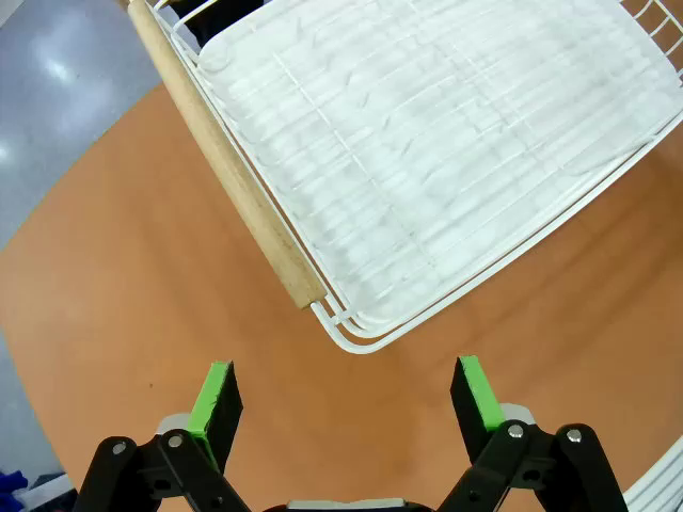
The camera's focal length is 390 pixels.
1. Compare the spot at (574,83) with the spot at (57,336): which one is closer to the camera?
spot at (574,83)
2. What depth does the camera see the spot at (584,69) at in centimetres? Leave out the unit.
28
3. Estimate depth: the spot at (569,286). Answer in centimetres. Leave out the unit.
28
4. Out of the spot at (75,281) and the spot at (625,83), which is closer in?
spot at (625,83)
5. Give me the depth of the spot at (650,228). Answer in centimetres. Leave out the unit.
27
6. Please give distance of the spot at (57,336) from the spot at (75,281). Answer in centimetres. Leave out the unit.
7
